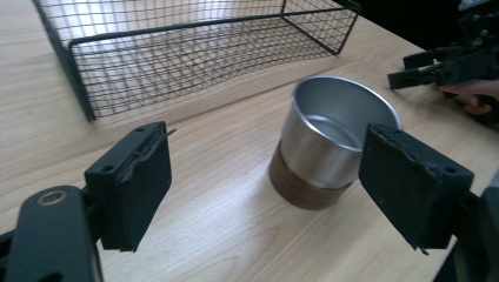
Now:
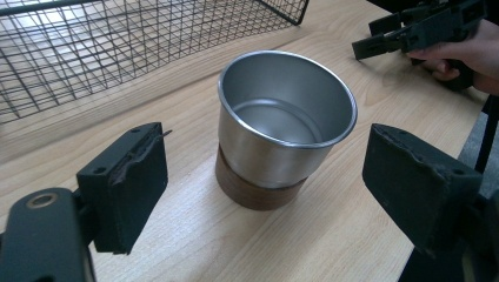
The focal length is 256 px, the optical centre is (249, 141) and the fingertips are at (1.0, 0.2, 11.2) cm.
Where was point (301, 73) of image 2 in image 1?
[352, 95]
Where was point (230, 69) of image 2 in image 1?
[300, 88]
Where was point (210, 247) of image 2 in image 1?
[266, 234]
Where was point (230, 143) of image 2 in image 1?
[294, 145]
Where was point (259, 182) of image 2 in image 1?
[312, 181]
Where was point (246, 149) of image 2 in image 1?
[308, 149]
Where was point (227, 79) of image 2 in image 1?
[298, 95]
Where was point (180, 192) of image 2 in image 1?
[239, 187]
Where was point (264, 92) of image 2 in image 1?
[318, 109]
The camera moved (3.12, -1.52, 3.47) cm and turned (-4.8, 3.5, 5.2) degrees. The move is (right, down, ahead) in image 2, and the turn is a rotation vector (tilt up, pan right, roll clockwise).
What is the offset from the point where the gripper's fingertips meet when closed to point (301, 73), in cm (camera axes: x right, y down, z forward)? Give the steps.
In image 1: (352, 95)
Lens distortion: small
Corrected for the turn = (352, 95) rotated by (4.8, -3.5, -5.2) degrees = (331, 65)
Parallax in x = 331 - 301 = 30 px
Pixels from centre = 331 - 249 = 82 px
Depth = (focal length × move right - pixels from centre × move ahead) / parallax = (256 × 3.12 - 82 × 3.47) / 30 = (798.72 - 284.54) / 30 = 514.18 / 30 = 17.1 cm
Right of the camera = (x - centre x) × depth / focal length = (301 - 249) × 17.1 / 256 = 3.5 cm
Down from the camera = (y - centre y) × depth / focal length = (73 - 141) × 17.1 / 256 = -4.5 cm
Offset = (right, down, depth) - fingertips = (3.5, -4.5, 17.1) - (1.0, 0.2, 11.2) = (2.5, -4.7, 5.9) cm
Is that point where the fingertips would close? no
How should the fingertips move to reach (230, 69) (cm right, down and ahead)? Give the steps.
In image 1: (300, 88)
Lens distortion: small
Corrected for the turn = (300, 88) rotated by (4.8, -3.5, -5.2) degrees = (279, 62)
Parallax in x = 279 - 230 = 49 px
Pixels from centre = 279 - 249 = 30 px
Depth = (focal length × move right - pixels from centre × move ahead) / parallax = (256 × 3.12 - 30 × 3.47) / 49 = (798.72 - 104.1) / 49 = 694.62 / 49 = 14.2 cm
Right of the camera = (x - centre x) × depth / focal length = (230 - 249) × 14.2 / 256 = -1.1 cm
Down from the camera = (y - centre y) × depth / focal length = (69 - 141) × 14.2 / 256 = -4.0 cm
Offset = (right, down, depth) - fingertips = (-1.1, -4.0, 14.2) - (1.0, 0.2, 11.2) = (-2.1, -4.2, 3.0) cm
Is that point where the fingertips would close? no
